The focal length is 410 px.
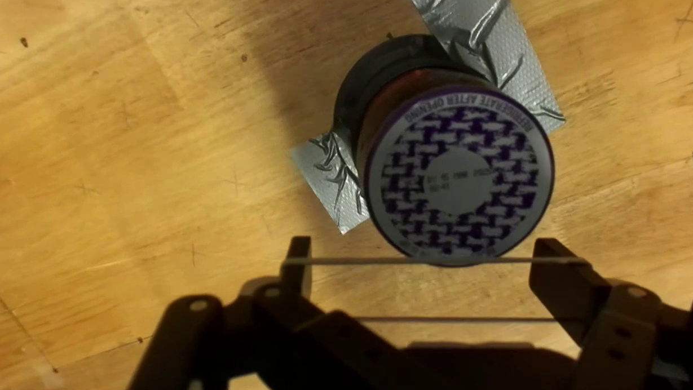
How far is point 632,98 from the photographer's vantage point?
0.26m

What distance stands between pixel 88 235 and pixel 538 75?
33.6 cm

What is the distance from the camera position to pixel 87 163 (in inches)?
11.53

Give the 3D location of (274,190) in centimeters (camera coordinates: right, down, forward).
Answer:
(-5.1, -0.3, 29.2)

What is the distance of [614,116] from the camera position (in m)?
0.26

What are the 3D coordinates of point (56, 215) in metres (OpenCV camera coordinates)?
(-0.218, 0.015, 0.310)

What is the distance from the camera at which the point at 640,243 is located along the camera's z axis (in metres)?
0.29

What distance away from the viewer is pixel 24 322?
0.35 metres

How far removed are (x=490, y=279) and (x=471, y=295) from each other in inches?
0.73

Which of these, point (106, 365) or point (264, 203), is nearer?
point (264, 203)

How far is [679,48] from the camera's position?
24.6cm

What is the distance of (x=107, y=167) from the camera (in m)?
0.29

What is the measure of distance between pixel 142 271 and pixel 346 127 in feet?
0.65

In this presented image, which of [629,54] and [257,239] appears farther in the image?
[257,239]

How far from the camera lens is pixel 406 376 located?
0.08 metres

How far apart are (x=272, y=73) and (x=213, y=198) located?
0.325ft

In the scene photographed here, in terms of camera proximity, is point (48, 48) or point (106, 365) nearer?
point (48, 48)
